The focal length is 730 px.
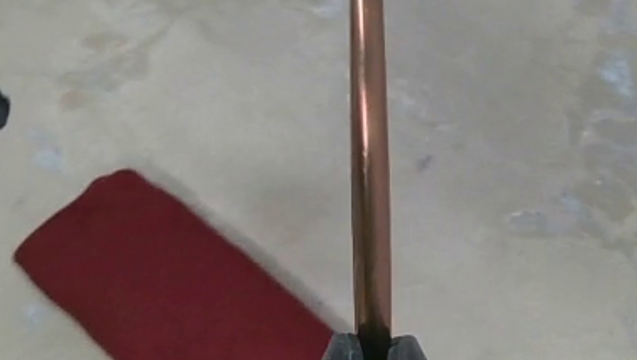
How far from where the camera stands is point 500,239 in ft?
1.189

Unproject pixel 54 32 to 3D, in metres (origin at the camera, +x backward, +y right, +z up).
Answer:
(-0.458, -0.154, 0.084)

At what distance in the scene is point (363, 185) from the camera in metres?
0.141

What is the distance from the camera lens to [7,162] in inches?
17.45

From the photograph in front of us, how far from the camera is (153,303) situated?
1.206 feet

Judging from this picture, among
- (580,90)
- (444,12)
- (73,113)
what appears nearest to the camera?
(580,90)

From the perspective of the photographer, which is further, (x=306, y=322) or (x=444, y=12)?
(x=444, y=12)

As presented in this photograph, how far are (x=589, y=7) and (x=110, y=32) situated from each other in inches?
10.60

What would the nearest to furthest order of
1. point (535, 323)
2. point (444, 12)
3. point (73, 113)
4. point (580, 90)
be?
1. point (535, 323)
2. point (580, 90)
3. point (444, 12)
4. point (73, 113)

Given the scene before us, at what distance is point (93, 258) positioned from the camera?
38.0cm

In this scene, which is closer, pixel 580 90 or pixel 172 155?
pixel 580 90

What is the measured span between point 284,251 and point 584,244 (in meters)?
0.154

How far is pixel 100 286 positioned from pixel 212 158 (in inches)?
3.59

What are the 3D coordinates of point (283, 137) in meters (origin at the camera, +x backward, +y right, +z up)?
(-0.406, -0.018, 0.022)

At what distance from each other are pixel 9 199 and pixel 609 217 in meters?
0.332

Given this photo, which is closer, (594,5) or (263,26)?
(594,5)

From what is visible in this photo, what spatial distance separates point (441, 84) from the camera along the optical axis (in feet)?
1.285

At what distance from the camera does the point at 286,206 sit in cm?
39.5

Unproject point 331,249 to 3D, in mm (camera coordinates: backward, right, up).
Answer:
(-382, 8, -37)

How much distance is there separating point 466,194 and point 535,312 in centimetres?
6.9

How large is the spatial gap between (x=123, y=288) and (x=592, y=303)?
9.19 inches

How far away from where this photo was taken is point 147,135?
426 millimetres

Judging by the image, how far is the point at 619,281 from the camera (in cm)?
34.3
